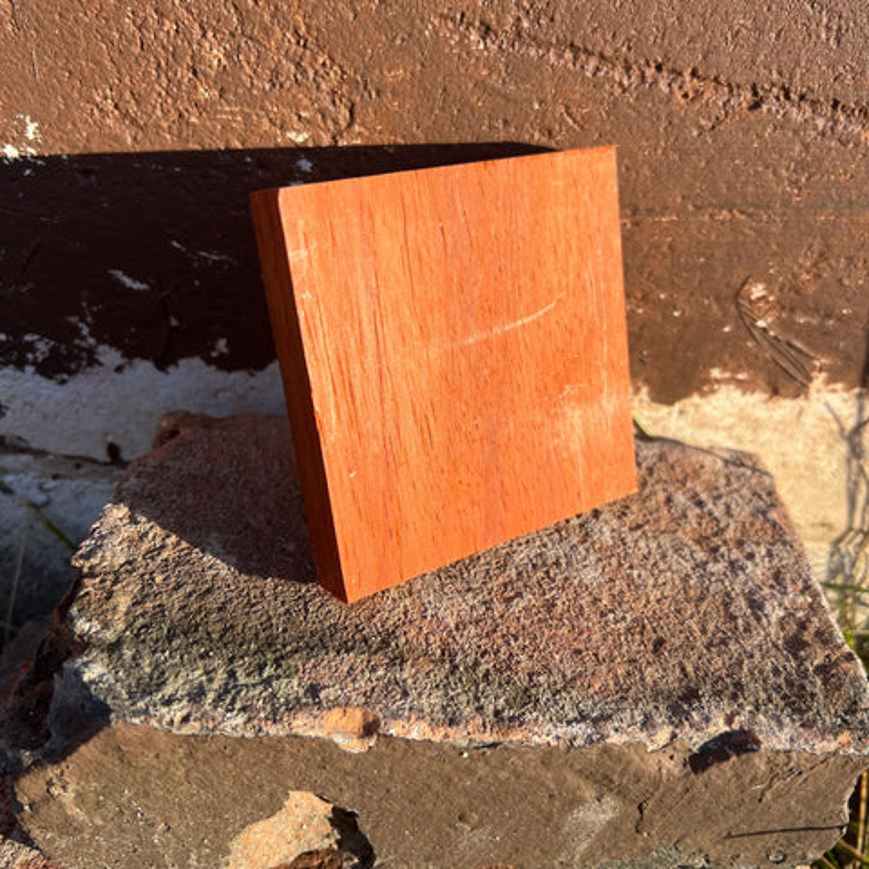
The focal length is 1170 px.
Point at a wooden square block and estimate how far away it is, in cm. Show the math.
Location: (448, 355)
Edge pixels: (401, 580), (491, 163)
Size in the image = √((491 − 401)² + (580 − 163)²) = 427 px
True size ≈ 10.3 cm
Distance = focal length × true size ÷ size in the image = 1170 × 10.3 ÷ 427 = 28.2 cm
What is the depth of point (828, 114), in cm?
31.9
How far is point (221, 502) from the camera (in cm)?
31.5
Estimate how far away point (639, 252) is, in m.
0.339
